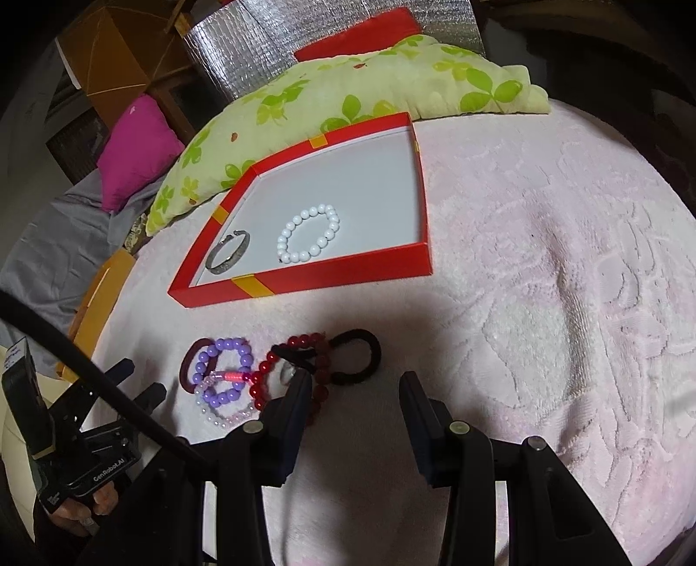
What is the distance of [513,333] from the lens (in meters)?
0.13

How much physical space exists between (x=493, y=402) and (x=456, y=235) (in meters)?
0.12

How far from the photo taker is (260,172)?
1.273 feet

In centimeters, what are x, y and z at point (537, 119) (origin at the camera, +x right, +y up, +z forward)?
(28.1, 28.4, 25.8)

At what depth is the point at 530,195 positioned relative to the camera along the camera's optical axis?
0.607ft

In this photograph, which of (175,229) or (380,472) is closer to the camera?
(380,472)

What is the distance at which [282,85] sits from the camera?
394mm

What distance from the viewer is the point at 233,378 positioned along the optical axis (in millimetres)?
171

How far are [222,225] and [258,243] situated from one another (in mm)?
109

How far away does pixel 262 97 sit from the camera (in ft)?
1.25

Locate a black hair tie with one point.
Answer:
[354,357]

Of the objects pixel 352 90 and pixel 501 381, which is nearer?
pixel 501 381

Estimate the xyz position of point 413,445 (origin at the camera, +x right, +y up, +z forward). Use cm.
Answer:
(2.2, -5.1, 8.6)

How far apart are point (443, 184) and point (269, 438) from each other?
24.5cm

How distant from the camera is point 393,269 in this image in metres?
0.17

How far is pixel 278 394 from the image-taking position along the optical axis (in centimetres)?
16.5

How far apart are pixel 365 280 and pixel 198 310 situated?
7.44 inches

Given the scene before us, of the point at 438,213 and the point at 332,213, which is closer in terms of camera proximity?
the point at 438,213
